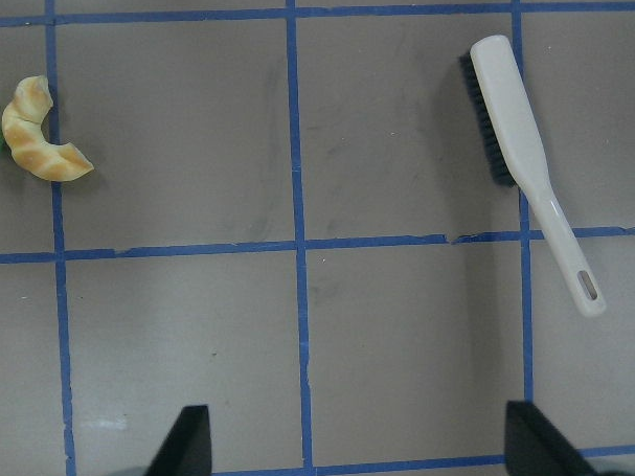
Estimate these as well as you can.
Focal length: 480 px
From where this photo was taken, how far away is the spot at (627, 190) in inches? Use a full sentence.
The camera sees the spot at (627, 190) at a depth of 20.2 in.
How far from the camera would you say the spot at (539, 403) is in inches? Use a full sentence.
The distance between the lens and the spot at (539, 403) is 20.4 in.
Looking at this photo, what's the depth of the spot at (402, 302) in inches? Tell me briefly.
The depth at the spot at (402, 302) is 20.1 in.
How far from the camera would you say the spot at (429, 311) is in inches? Use a full sentence.
Measured from the camera, the spot at (429, 311) is 20.1 in away.
